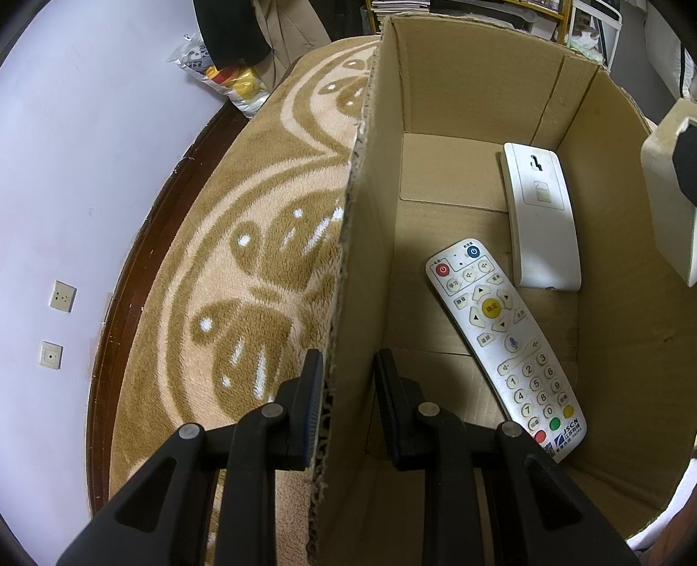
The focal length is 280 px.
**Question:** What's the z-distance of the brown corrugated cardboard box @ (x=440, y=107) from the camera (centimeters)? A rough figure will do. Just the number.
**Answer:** 16

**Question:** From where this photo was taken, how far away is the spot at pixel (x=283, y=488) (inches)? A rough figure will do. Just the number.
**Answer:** 6

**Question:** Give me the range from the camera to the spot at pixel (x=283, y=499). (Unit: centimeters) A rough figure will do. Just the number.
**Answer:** 14

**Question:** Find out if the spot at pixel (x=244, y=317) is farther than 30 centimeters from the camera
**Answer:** no

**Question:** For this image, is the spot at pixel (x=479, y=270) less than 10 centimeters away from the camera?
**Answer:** no

